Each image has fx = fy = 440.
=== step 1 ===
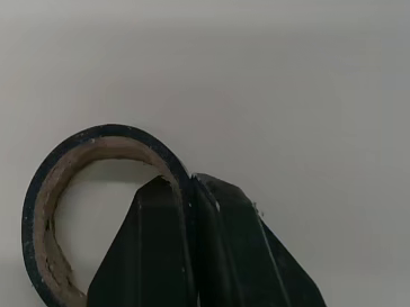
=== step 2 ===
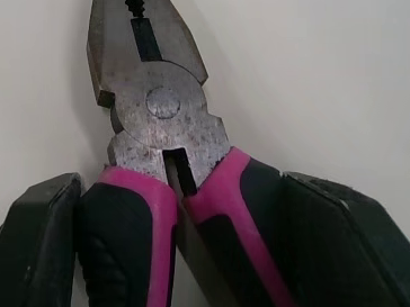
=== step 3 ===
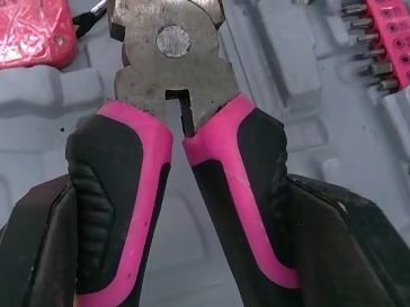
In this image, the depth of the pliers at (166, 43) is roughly ninety-six millimetres.
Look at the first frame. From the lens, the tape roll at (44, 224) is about eighty-nine millimetres away.
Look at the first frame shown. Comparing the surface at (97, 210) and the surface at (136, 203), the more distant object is the surface at (97, 210).
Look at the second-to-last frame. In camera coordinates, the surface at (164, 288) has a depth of seventy-six millimetres.
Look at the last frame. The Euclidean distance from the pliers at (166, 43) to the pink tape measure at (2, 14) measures one hundred sixteen millimetres.
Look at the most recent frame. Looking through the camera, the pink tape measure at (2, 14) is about one hundred seventy-six millimetres away.
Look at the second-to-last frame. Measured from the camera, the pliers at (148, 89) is ninety-two millimetres away.
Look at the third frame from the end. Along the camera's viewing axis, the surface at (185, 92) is one hundred eight millimetres out.
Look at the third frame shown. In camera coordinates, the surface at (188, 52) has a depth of ninety-six millimetres.
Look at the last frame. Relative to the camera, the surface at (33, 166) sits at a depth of one hundred seventy-five millimetres.
